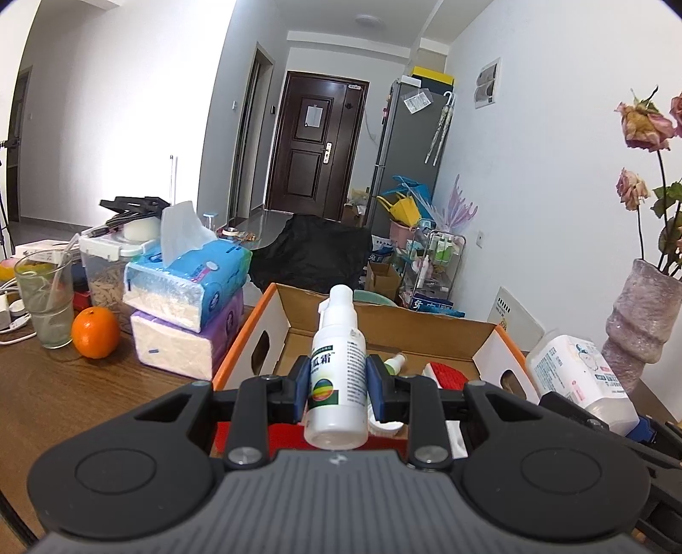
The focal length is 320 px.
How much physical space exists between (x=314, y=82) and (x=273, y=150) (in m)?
1.166

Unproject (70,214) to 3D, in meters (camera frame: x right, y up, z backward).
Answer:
(-2.817, 0.725, -2.376)

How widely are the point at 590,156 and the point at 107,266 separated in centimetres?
132.2

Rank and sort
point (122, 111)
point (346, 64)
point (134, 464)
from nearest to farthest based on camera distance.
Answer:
point (134, 464) < point (122, 111) < point (346, 64)

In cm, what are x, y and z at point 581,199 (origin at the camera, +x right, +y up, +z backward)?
(85.2, 29.7, -85.5)

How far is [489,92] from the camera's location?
161.8cm

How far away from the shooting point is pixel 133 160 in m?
2.189

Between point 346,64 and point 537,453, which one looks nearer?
point 537,453

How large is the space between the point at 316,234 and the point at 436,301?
0.842 metres

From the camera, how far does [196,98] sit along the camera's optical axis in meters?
2.023

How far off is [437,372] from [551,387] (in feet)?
0.600

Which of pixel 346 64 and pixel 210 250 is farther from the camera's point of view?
pixel 346 64

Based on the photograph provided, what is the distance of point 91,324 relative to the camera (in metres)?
0.274

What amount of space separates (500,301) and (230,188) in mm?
2835

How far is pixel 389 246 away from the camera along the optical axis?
2693 mm

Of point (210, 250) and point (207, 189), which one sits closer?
point (210, 250)

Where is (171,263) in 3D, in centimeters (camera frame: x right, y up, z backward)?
(-16.5, 2.0, -28.2)

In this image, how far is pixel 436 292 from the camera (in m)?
1.953

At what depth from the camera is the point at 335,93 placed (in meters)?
3.881

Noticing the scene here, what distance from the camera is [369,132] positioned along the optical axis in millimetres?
4078

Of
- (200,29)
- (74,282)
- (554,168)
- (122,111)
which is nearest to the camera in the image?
(74,282)

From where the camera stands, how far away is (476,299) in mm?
1605

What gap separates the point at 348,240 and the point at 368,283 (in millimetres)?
778
